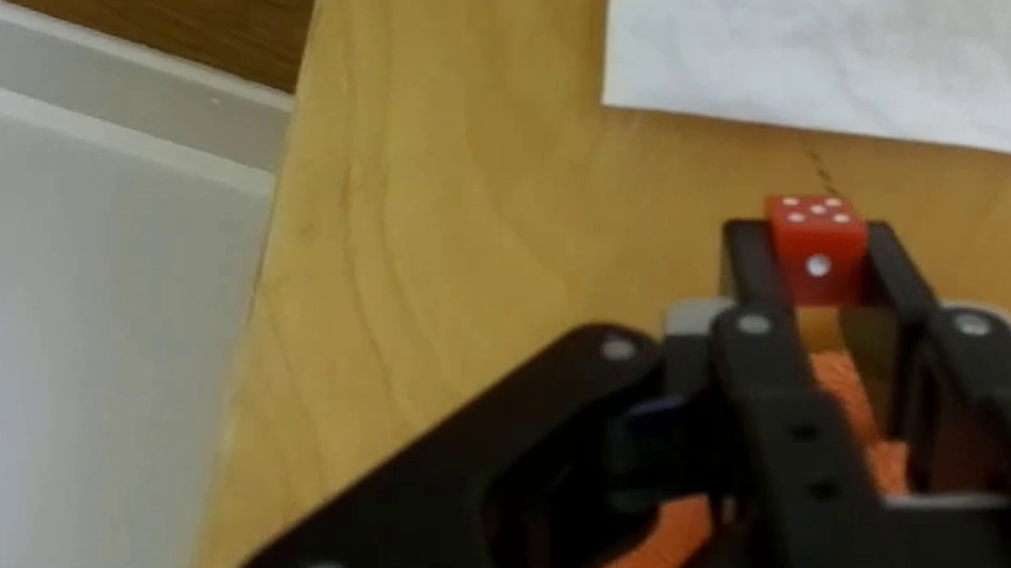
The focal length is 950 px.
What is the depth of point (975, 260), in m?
0.205
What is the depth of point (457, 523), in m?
0.090
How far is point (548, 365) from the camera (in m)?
0.116
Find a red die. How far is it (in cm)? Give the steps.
Pixel: (817, 230)
Opposite edges: (775, 251), (865, 251)
Size in the image = 865 - 775 = 90 px
True size ≈ 1.5 cm
Distance = focal length · true size / size in the image = 950 · 1.5 / 90 = 15.8 cm
